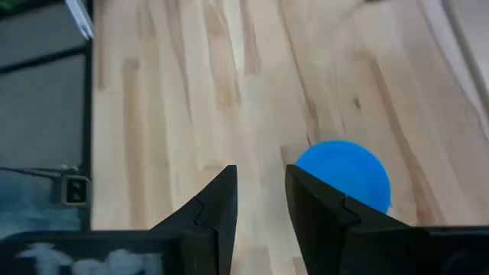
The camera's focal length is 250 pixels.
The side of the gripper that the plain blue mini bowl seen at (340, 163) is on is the right.
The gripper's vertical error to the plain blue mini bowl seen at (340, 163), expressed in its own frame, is 10 centimeters down.
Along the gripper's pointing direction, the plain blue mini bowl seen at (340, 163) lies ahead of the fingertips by 22 centimeters.
